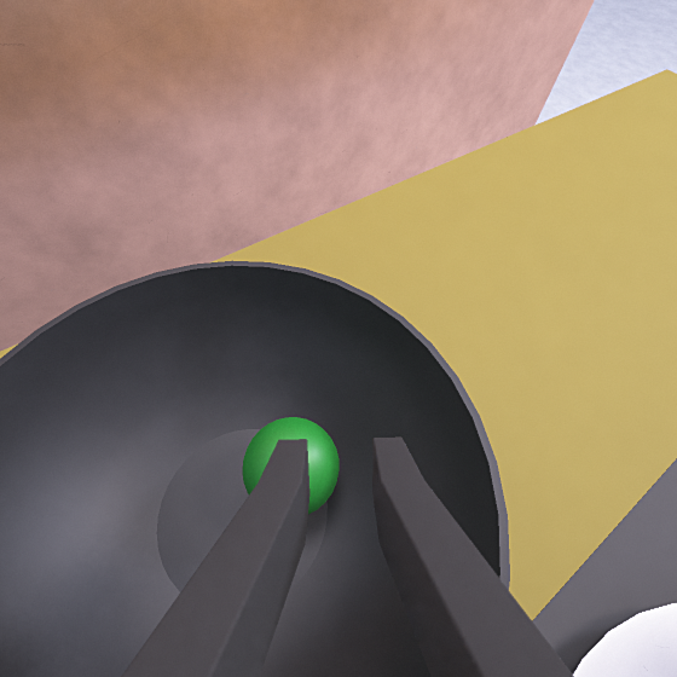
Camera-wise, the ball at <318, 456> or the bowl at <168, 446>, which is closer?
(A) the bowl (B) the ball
B
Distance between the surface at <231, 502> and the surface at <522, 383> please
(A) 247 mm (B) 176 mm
B
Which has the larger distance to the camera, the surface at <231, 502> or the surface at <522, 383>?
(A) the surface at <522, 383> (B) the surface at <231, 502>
A
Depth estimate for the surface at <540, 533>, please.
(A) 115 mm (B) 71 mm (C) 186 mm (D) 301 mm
C
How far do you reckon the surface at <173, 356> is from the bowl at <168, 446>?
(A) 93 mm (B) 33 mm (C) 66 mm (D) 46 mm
D
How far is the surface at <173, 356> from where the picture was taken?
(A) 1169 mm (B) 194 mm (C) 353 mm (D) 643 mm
B
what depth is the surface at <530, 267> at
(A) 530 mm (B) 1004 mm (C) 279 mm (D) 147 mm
C
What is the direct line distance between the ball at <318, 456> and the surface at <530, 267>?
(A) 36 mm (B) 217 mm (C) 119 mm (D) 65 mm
B
